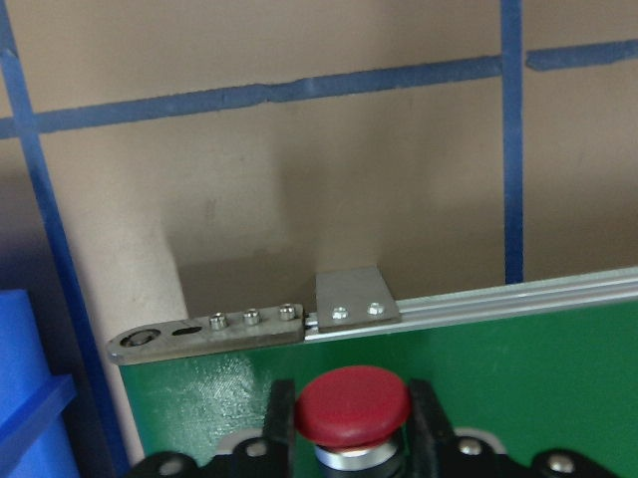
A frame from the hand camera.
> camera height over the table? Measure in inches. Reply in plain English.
The camera is 9.3 in above the table.
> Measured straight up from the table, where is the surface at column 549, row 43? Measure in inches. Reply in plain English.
Measured up from the table, the surface at column 549, row 43 is at 0.0 in.
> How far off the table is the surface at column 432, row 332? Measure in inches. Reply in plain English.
Measured up from the table, the surface at column 432, row 332 is at 2.8 in.
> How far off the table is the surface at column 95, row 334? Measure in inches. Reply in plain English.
The surface at column 95, row 334 is 0.0 in above the table.
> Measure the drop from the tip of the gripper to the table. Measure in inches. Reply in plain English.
The fingertips are 3.8 in off the table.
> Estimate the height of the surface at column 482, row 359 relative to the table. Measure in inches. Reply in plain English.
Measured up from the table, the surface at column 482, row 359 is at 2.7 in.
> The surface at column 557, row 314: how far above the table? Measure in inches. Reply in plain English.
Measured up from the table, the surface at column 557, row 314 is at 2.8 in.
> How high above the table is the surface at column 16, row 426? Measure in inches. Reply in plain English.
Relative to the table, the height of the surface at column 16, row 426 is 2.0 in.
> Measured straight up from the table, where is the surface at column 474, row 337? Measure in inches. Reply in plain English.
Measured up from the table, the surface at column 474, row 337 is at 2.8 in.
